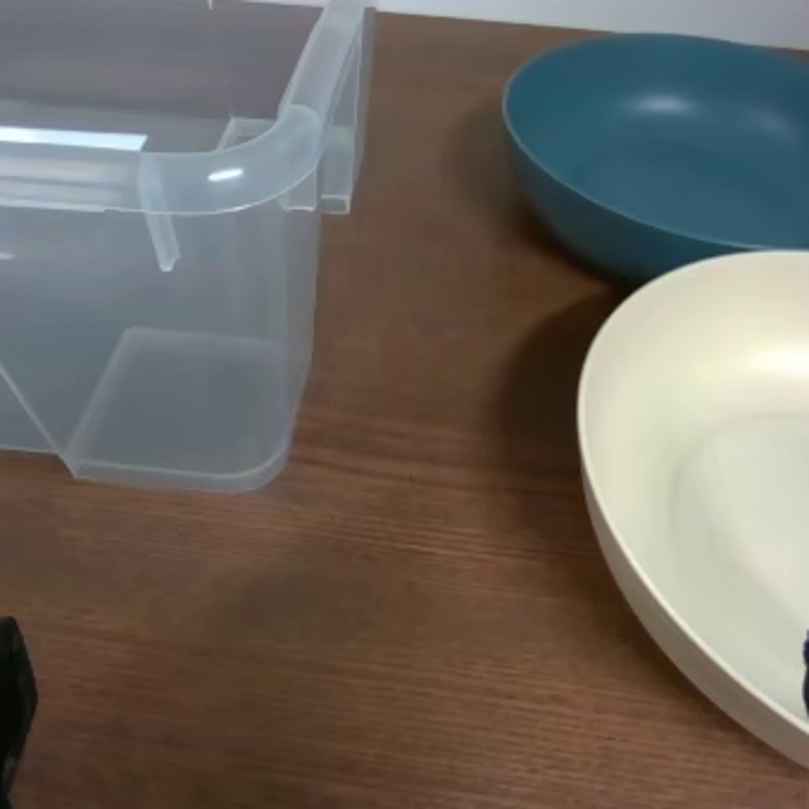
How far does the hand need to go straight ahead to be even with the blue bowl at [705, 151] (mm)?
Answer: approximately 375 millimeters
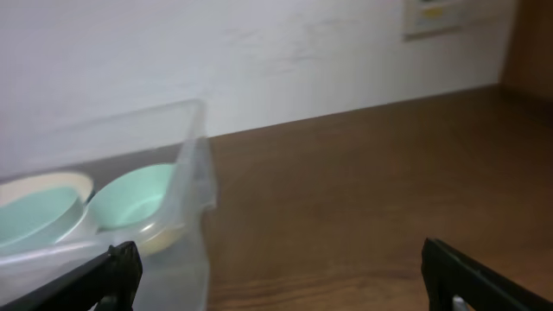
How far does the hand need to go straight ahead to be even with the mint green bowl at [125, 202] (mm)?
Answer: approximately 240 millimeters
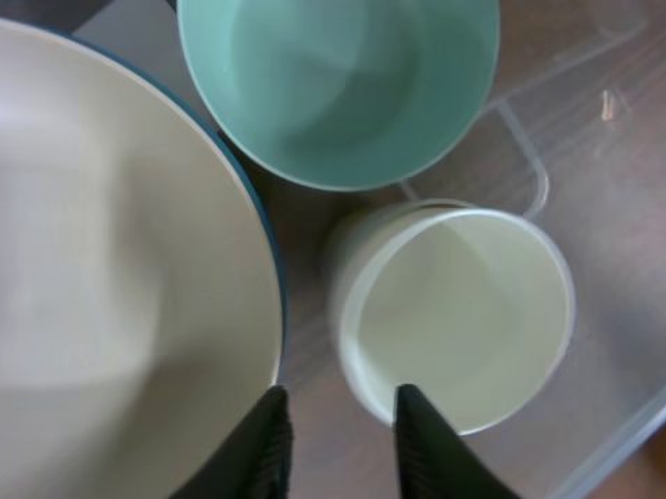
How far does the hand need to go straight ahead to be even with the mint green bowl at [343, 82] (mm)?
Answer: approximately 150 millimeters
